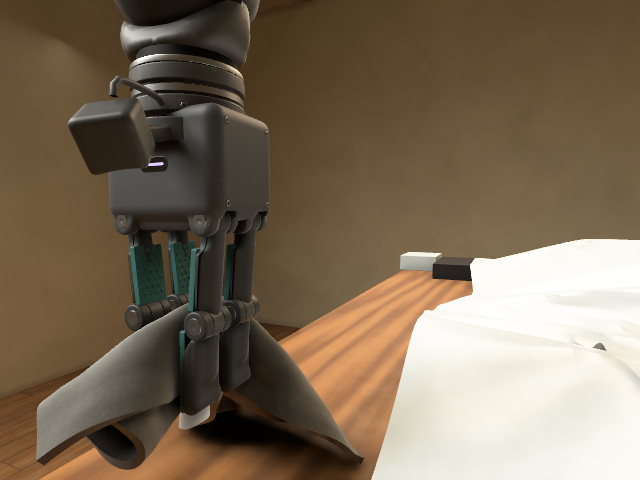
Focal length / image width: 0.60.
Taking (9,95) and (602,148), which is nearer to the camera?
(9,95)

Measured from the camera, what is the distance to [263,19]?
3.16 meters

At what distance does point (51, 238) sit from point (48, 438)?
7.855ft

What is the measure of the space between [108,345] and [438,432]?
8.862ft

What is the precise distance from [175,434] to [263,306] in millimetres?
3028

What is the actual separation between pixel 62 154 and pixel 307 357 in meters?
2.29

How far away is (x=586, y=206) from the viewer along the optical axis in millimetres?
2329

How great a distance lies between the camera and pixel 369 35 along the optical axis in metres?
2.81

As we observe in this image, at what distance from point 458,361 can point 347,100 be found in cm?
284.0

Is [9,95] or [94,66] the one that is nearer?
[9,95]

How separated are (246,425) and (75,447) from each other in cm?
161.9

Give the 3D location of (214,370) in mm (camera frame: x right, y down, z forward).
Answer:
(-58, 72, 216)

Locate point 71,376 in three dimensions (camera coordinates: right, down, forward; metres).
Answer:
(-1.403, 0.771, 2.201)

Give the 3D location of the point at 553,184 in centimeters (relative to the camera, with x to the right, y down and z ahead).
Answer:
(143.3, -34.1, 239.2)

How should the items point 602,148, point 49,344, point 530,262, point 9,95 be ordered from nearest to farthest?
1. point 530,262
2. point 9,95
3. point 49,344
4. point 602,148

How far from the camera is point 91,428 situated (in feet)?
0.54

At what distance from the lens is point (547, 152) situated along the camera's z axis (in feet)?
7.86

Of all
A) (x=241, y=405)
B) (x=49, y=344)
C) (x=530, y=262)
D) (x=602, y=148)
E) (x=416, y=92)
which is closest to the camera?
(x=241, y=405)

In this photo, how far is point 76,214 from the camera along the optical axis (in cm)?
226.0

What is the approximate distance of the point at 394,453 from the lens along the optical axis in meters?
0.23

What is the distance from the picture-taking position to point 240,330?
0.24 metres

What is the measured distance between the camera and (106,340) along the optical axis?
2456 mm

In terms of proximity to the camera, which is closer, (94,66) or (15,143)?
(15,143)
